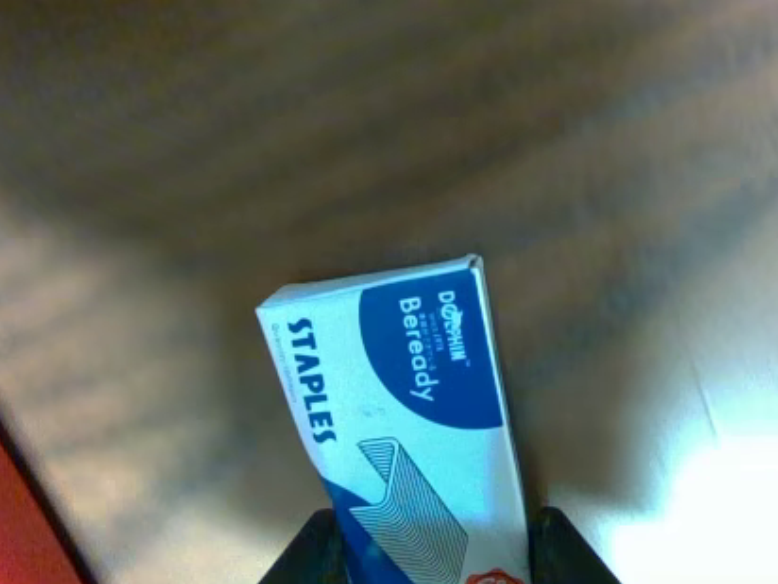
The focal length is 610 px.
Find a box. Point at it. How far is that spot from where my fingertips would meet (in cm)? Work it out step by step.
Where the fingertips would meet: at (431, 559), depth ≈ 9.5 cm
Box: at (376, 337), depth ≈ 7.8 cm
Forward = object depth − fingertip depth = 7.8 − 9.5 = -1.7 cm
Right of the fingertips ≈ -0.7 cm
Down from the fingertips ≈ -3.4 cm
Distance = √(forward² + right² + down²) = √((-1.7)² + (-0.7)² + (-3.4)²) = 3.9 cm
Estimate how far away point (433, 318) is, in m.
0.076
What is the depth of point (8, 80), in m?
0.092
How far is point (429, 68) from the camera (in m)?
0.084
